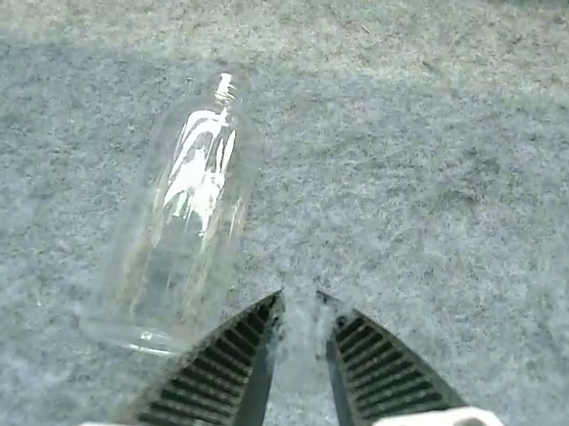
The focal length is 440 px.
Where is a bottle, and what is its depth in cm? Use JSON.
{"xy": [168, 273], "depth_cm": 17.3}
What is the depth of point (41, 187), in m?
0.185
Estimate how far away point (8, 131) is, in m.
0.194
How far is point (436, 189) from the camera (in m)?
0.197
